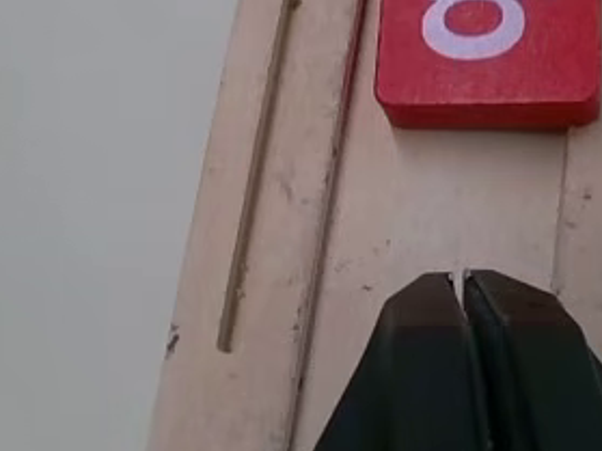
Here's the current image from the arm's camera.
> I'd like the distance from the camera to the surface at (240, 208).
12 cm.
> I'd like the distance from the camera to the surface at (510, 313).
8 cm.
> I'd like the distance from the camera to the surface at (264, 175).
13 cm.
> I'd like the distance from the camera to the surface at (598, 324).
11 cm.
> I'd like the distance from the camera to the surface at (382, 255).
12 cm.
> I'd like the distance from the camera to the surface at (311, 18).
13 cm.
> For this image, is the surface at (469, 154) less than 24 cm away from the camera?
Yes.
